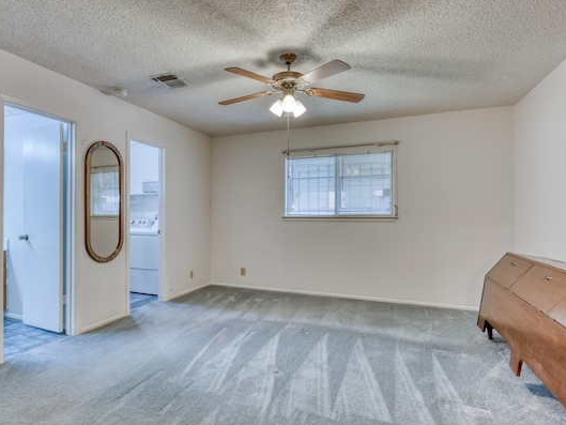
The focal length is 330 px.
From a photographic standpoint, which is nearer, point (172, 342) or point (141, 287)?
point (172, 342)

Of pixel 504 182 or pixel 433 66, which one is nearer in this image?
pixel 433 66

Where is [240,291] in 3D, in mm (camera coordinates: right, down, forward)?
(-632, 1149, 4729)

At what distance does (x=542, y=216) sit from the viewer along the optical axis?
127 inches

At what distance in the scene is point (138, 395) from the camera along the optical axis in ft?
6.52

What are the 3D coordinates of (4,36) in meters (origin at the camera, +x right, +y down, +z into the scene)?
(-1.94, -1.22, 2.17)

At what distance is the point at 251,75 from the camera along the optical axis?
2.30m

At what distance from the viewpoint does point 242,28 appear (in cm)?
218

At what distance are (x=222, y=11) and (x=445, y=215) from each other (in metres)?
3.43

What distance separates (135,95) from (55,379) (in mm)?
2640

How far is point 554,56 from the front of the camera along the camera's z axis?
8.85ft

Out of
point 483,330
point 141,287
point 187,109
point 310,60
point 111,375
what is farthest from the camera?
point 141,287

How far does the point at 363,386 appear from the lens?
220cm

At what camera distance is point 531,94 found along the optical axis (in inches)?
135

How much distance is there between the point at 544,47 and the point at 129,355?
391 centimetres

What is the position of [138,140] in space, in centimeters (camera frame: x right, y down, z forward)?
(-169, -84, 373)

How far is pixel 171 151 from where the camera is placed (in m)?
4.27

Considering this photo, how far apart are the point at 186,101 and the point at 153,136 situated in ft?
2.39

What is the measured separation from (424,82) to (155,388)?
11.1 feet

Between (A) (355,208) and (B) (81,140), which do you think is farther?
(A) (355,208)

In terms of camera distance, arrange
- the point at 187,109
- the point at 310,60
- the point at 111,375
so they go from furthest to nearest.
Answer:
the point at 187,109 → the point at 310,60 → the point at 111,375

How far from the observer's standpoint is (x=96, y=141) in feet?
10.4

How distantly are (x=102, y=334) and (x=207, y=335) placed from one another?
3.22ft
